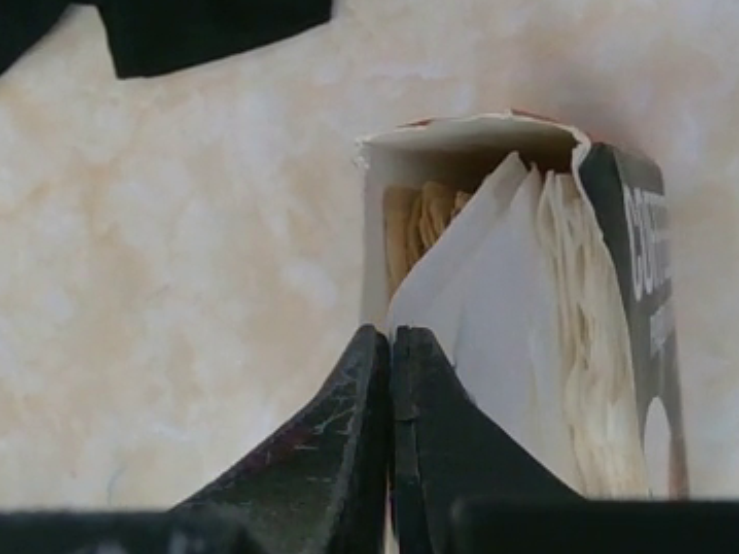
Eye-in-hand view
1. Tell me the distance between the point at x=398, y=71 and the point at x=600, y=209. Measure in cm.
16
2. I'm checking: the point at x=729, y=357 further than 40 centimeters from the camera? Reply YES or NO.
NO
3. The point at x=262, y=423 — depth? Measure in cm.
37
4. The point at x=620, y=178 and the point at x=729, y=357: distance? Measure in cm.
13
5. Say how far the point at x=307, y=511 is from the point at x=262, y=423. Measure in cm.
30
